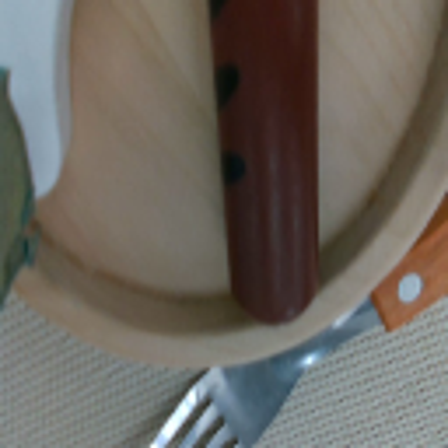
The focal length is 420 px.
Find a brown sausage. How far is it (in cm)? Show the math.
Location: (267, 159)
Edges: (222, 161), (316, 161)
Apparent span = 316 - 222 = 94 px
True span ~ 1.8 cm
Distance from the camera = focal length * true span / apparent span = 420 * 1.8 / 94 = 8.0 cm
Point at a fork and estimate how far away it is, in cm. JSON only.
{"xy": [236, 411], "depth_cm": 11.5}
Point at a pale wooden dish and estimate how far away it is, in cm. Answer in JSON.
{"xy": [124, 264], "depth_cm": 9.5}
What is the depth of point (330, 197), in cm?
9.3
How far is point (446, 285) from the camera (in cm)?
9.9
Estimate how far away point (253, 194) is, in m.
0.081
